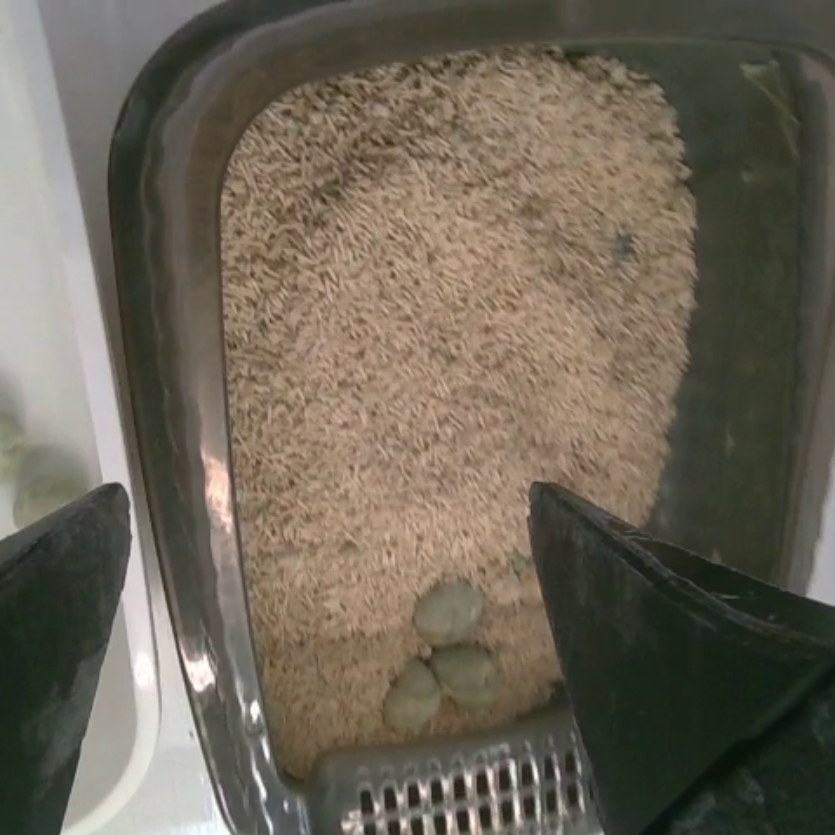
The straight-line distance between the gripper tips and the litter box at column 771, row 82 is 234 millimeters.
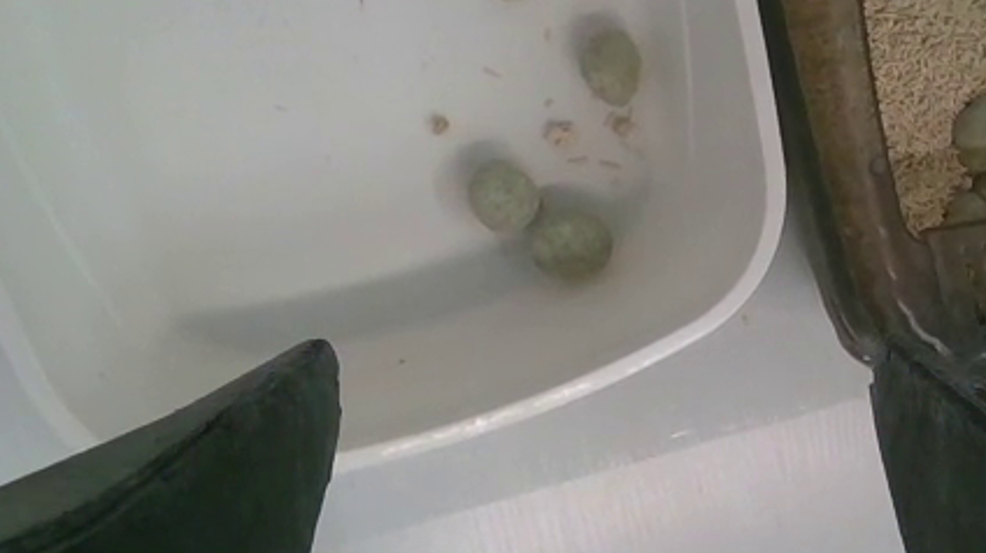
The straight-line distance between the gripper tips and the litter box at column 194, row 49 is 286 millimeters.
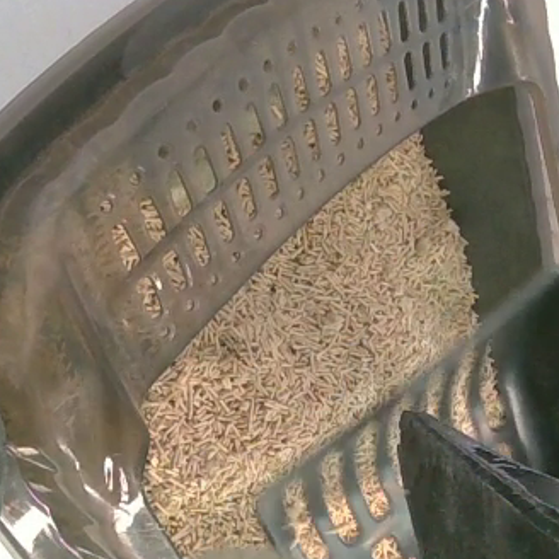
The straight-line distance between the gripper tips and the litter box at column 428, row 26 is 152 millimeters.
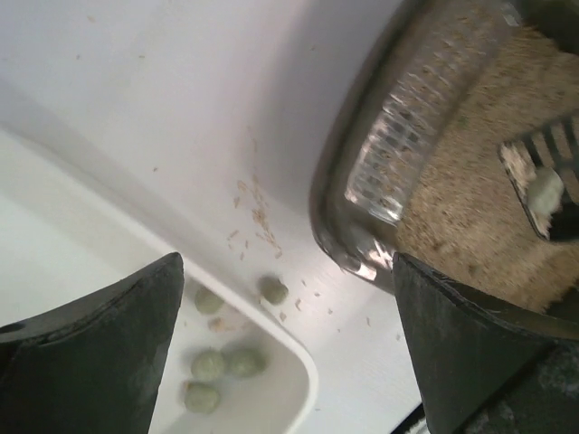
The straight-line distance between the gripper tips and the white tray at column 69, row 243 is 233 millimeters.
